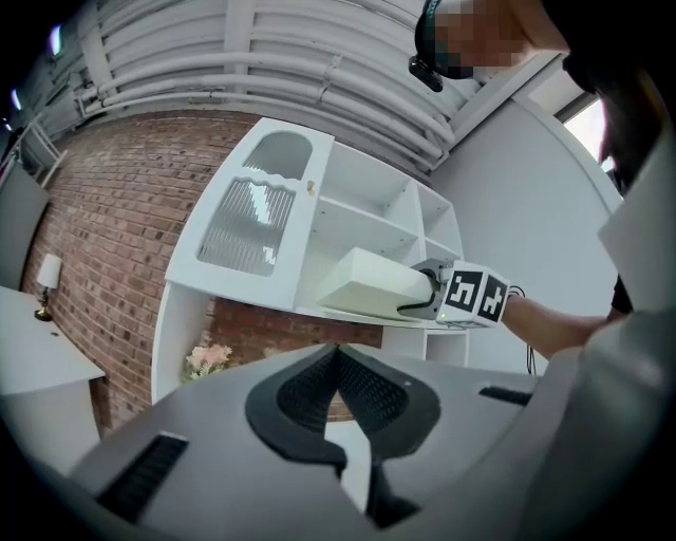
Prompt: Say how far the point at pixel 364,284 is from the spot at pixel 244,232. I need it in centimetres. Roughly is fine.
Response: That's roughly 30 cm.

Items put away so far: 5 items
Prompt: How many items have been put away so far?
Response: 5 items

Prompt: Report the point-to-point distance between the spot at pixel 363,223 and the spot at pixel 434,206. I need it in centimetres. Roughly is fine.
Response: 53 cm or so.

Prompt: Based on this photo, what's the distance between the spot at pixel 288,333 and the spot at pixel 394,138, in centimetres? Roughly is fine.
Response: Looks like 151 cm.

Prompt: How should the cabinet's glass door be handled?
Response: Gently, by its small knob

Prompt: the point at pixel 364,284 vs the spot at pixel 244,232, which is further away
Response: The spot at pixel 244,232 is further.

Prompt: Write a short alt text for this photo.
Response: A gripper's fisheye view of a white cabinet against a brick wall, with a second gripper holding a pale box-shaped object.

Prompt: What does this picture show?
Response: A wide-angle view from a gripper shows a room with a brick wall, a white cabinet with a ribbed glass door, a lamp, some flowers, and a person's arm by another gripper marked with black and white patterns.

